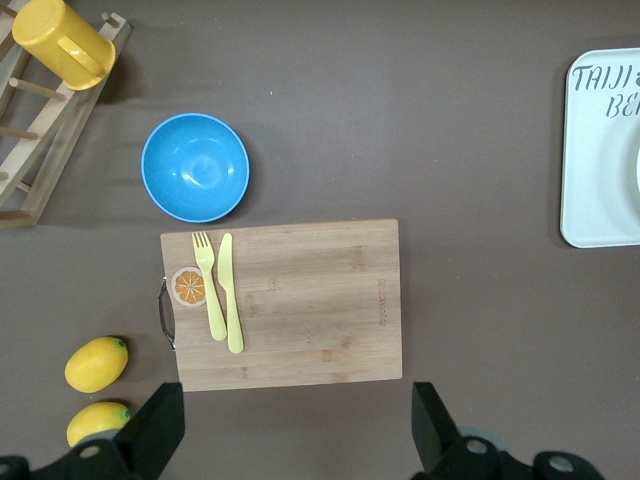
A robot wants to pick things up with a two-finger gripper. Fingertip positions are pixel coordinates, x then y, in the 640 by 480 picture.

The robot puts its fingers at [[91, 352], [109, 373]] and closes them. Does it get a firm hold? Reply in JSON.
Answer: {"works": false, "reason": "too_narrow"}

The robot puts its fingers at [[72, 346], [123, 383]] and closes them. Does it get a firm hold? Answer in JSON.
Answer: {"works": true}

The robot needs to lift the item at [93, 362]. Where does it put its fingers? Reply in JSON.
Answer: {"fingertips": [[80, 339], [122, 383]]}

